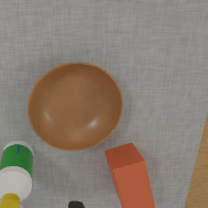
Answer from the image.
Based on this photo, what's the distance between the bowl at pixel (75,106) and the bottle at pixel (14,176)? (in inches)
About 6.8in.

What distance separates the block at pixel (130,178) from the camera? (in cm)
About 46.9cm.

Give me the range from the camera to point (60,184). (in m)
About 0.520m.

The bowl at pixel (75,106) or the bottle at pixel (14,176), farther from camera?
The bowl.

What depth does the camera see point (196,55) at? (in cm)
About 48.8cm.

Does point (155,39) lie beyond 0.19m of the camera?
Yes.

